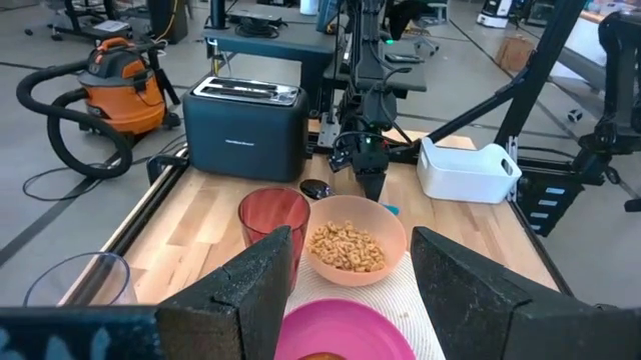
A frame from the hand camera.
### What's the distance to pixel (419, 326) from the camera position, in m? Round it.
Roughly 0.47 m.

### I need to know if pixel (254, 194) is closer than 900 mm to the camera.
yes

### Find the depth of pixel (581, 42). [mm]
I'd estimate 2652 mm.

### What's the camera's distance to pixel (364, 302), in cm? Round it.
49 cm.

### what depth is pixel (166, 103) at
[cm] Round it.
Depth: 244 cm.

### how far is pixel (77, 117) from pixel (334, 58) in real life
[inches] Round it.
Somewhere around 59 in.

